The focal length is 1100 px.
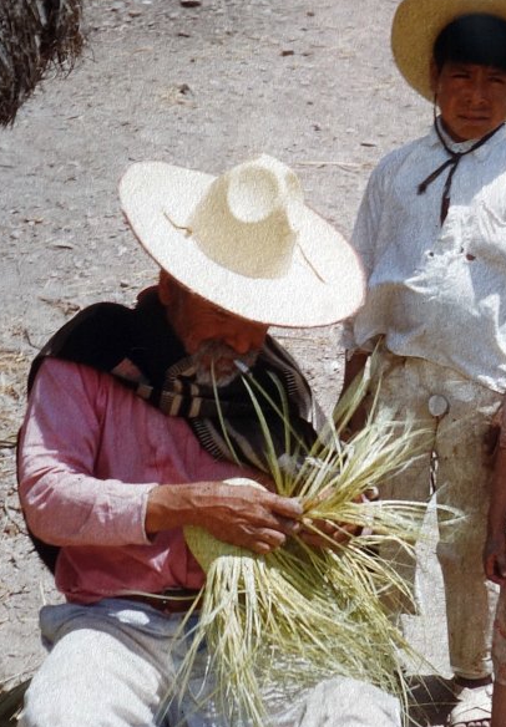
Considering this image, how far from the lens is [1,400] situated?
13.9ft

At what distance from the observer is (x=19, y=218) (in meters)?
4.92

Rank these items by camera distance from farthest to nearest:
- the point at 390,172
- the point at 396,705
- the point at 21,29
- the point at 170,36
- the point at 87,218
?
the point at 170,36, the point at 87,218, the point at 21,29, the point at 390,172, the point at 396,705

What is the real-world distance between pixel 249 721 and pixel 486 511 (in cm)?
97

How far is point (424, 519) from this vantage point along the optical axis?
2513 mm

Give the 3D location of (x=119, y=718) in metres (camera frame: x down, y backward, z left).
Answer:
(0.66, -2.02, 0.25)

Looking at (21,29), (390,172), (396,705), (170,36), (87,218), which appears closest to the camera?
(396,705)

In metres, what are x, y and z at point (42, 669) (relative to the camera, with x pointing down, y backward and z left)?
(0.59, -2.08, 0.40)

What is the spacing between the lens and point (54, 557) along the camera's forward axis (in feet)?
7.91

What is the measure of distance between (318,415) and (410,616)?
561 millimetres

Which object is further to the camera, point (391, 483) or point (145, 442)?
point (391, 483)

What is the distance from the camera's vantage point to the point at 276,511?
2165mm

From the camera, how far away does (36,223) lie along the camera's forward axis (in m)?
4.93

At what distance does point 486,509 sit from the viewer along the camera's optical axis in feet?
9.23

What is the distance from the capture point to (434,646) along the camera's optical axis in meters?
3.31

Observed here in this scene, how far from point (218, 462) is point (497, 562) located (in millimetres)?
748

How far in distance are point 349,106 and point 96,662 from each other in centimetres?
465

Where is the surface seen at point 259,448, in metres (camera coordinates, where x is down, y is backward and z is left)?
(0.18, -2.36, -0.01)

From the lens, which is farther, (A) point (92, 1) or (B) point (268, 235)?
(A) point (92, 1)

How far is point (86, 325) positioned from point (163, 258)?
0.78 ft

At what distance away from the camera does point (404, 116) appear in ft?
20.4

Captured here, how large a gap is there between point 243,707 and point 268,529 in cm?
36

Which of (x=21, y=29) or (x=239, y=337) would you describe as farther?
(x=21, y=29)
